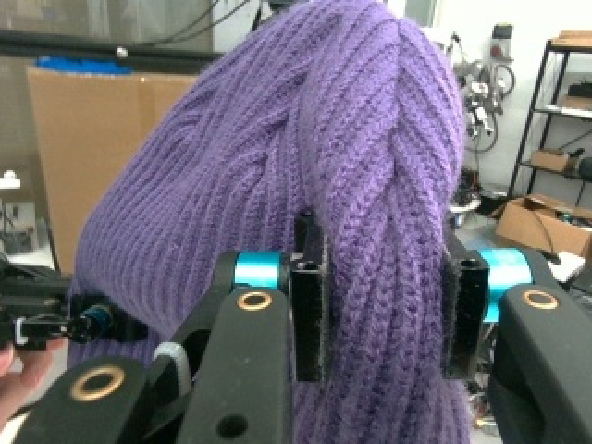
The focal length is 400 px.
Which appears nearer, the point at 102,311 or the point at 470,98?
the point at 102,311

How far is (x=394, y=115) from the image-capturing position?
0.092 meters

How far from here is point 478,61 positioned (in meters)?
2.866

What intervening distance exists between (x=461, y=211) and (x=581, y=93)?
1086mm

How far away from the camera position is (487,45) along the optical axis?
3.036m

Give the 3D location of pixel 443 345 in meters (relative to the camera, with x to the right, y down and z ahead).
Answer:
(0.032, 0.026, 0.084)

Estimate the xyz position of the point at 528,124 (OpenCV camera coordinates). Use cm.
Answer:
(156.5, -65.6, 257.6)

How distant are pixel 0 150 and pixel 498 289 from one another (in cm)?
277.1

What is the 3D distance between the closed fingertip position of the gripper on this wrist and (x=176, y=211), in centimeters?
8.2

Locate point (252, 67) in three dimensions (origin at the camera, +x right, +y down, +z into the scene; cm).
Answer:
(-1.6, -5.8, 15.1)

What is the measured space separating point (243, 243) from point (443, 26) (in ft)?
12.585

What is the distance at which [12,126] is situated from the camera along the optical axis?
2.281 m

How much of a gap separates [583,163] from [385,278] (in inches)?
115.76

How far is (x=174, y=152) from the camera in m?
0.178

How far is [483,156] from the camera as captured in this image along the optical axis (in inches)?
124.68

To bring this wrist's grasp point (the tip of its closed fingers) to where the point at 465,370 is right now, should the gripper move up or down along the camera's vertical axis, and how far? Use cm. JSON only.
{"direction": "down", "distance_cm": 2.6}

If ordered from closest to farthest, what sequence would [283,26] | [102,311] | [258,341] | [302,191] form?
[258,341] → [302,191] → [283,26] → [102,311]

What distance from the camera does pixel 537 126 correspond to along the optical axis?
2.826 m

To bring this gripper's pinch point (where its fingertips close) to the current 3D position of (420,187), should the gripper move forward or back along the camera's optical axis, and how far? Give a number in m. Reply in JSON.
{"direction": "back", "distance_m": 0.024}

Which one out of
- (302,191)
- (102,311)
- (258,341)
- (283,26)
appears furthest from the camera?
(102,311)

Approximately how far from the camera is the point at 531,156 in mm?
2705

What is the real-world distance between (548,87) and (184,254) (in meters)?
3.320

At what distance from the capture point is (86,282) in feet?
0.725

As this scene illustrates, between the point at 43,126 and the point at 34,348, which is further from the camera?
the point at 43,126

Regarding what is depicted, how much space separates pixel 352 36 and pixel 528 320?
8.6cm

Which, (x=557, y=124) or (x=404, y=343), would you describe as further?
(x=557, y=124)

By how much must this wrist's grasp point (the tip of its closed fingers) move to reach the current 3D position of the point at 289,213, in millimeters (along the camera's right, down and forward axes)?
(-20, -9, 5)
